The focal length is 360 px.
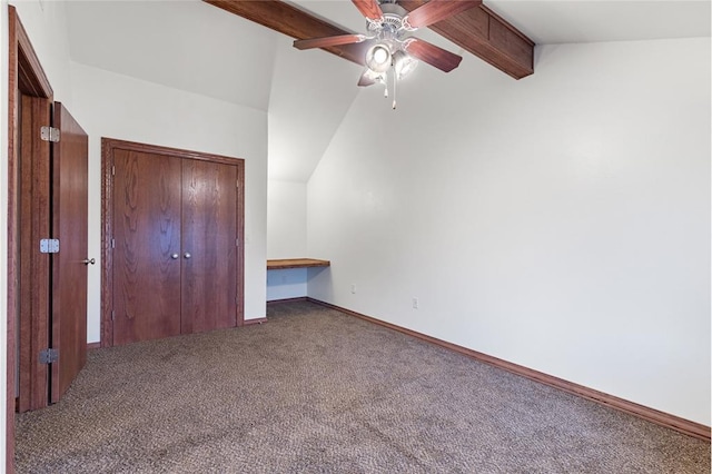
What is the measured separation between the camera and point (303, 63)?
3.92m

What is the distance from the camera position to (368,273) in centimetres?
468

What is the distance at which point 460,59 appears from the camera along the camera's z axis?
2271 millimetres

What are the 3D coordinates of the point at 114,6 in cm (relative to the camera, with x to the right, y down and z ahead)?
(-198, -189, 298)

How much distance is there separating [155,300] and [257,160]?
191cm

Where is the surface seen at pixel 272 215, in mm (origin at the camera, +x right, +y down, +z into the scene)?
(-1275, -329, 5531)

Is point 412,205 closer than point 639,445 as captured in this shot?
No

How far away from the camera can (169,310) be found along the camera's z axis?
385 cm

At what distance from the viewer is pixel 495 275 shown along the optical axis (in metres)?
3.25

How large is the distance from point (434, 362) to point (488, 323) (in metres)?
0.61

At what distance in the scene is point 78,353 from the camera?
9.33 ft

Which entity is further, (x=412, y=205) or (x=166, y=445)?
(x=412, y=205)

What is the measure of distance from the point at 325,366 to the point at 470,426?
4.38ft

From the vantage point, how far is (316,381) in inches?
111

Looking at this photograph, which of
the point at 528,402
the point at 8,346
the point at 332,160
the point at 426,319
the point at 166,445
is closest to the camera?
the point at 8,346

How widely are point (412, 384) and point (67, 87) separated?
3759mm

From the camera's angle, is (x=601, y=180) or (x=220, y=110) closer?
(x=601, y=180)

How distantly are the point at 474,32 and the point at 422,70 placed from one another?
148cm

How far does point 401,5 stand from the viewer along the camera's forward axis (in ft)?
7.11

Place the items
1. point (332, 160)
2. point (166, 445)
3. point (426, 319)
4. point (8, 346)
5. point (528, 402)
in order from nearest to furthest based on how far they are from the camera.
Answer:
point (8, 346)
point (166, 445)
point (528, 402)
point (426, 319)
point (332, 160)

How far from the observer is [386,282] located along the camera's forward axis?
442 cm

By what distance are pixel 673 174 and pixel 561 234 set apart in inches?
29.8

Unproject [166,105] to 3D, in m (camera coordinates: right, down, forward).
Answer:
(-1.95, -1.36, 3.75)
